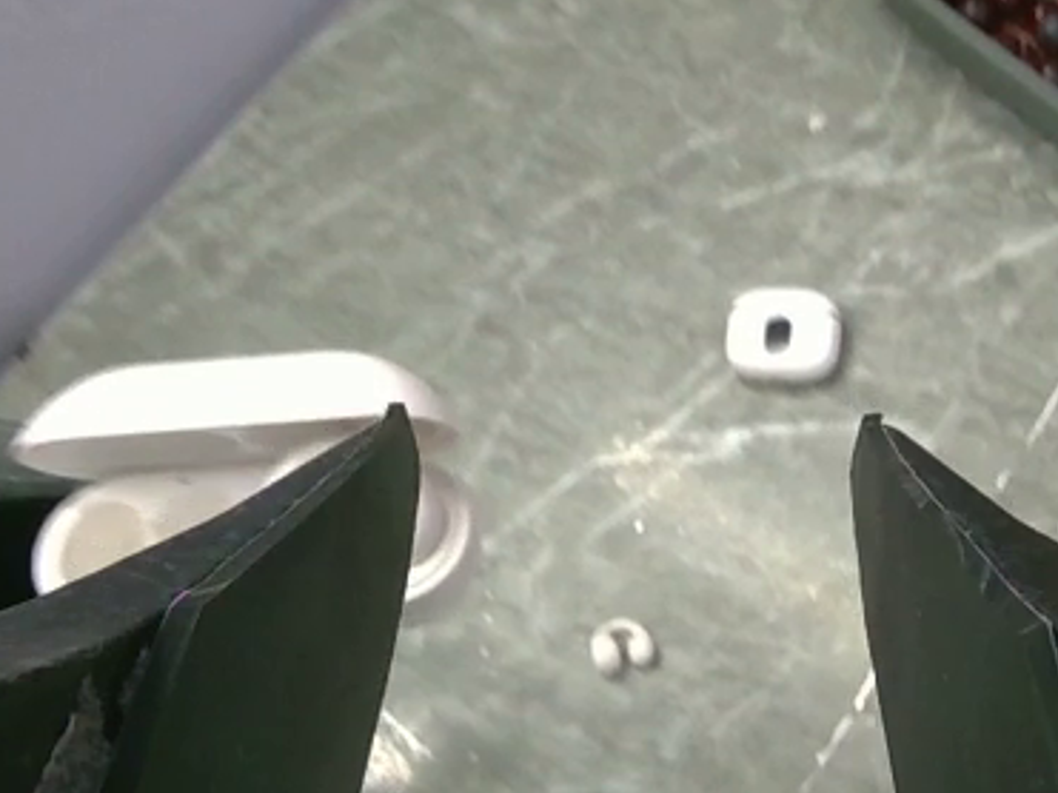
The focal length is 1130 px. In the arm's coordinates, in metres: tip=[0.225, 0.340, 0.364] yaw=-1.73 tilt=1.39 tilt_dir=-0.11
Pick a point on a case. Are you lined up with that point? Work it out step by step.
Case: pixel (238, 409)
Where the gripper would land if lowered vertically: (889, 773)
Error right in the image ≈ -0.058 m
Error up in the image ≈ 0.011 m
Image right, in the arm's axes = (cos(yaw), sin(yaw)) = (cos(-1.73), sin(-1.73)) = (-0.159, -0.987)
Image up, in the arm's axes = (-sin(yaw), cos(yaw)) = (0.987, -0.159)
Move = error right · image right + error up · image up = -0.058 · (-0.159, -0.987) + 0.011 · (0.987, -0.159) = (0.020, 0.055) m
Goal = tip + move = (0.225, 0.340) + (0.020, 0.055) = (0.245, 0.395) m
Distance to move = √(0.020² + 0.055²) = 0.059 m
Lined up (within 0.02 m)? 0.059 ≥ 0.02, so no
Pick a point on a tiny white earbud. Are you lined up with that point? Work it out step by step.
Tiny white earbud: pixel (623, 646)
Where the gripper would land if lowered vertically: (889, 773)
Error right in the image ≈ -0.110 m
Error up in the image ≈ 0.055 m
Image right, in the arm's axes = (cos(yaw), sin(yaw)) = (cos(-1.73), sin(-1.73)) = (-0.159, -0.987)
Image up, in the arm's axes = (-sin(yaw), cos(yaw)) = (0.987, -0.159)
Move = error right · image right + error up · image up = -0.110 · (-0.159, -0.987) + 0.055 · (0.987, -0.159) = (0.072, 0.100) m
Goal = tip + move = (0.225, 0.340) + (0.072, 0.100) = (0.297, 0.440) m
Distance to move = √(0.072² + 0.100²) = 0.123 m
Lined up (within 0.02 m)? 0.123 ≥ 0.02, so no
